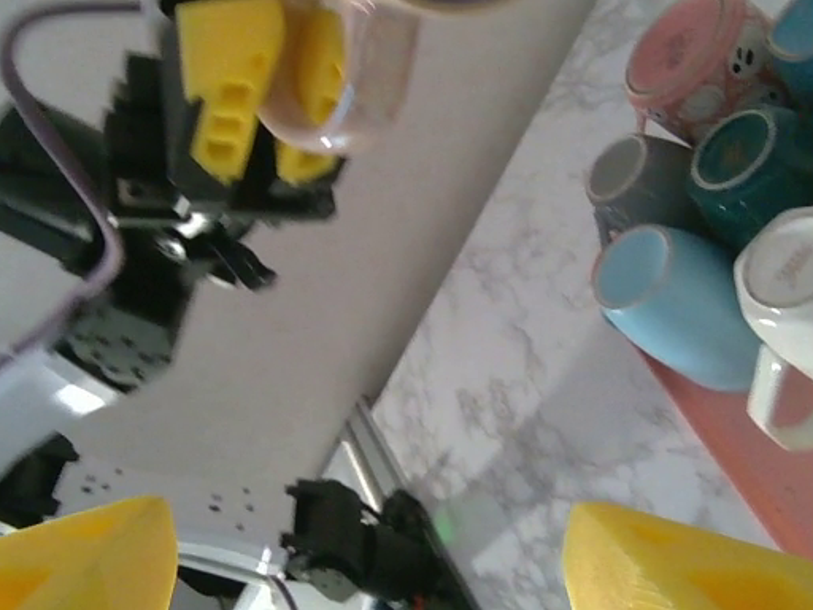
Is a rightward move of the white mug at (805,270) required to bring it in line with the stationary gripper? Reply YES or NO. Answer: NO
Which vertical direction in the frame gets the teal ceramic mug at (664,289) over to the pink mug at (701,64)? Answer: up
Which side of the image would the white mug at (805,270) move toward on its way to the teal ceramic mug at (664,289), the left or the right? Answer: left
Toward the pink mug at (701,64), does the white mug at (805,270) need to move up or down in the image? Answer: up
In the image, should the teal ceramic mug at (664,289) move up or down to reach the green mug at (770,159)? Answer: up
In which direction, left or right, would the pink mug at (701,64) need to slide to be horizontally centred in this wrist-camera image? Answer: left
